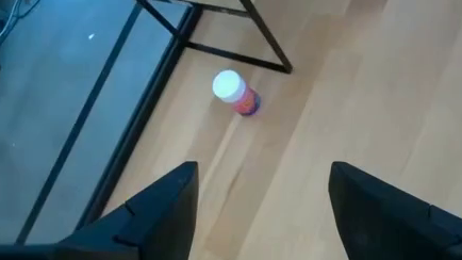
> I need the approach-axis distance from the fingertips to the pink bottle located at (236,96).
Something like 32.2cm.
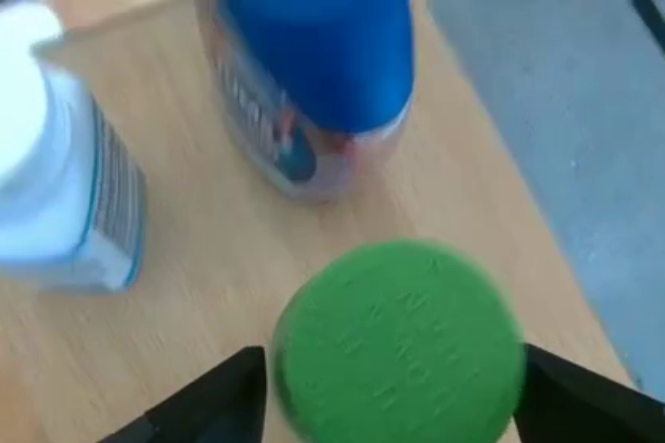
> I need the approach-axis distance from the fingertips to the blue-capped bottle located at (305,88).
Something like 3.4cm.
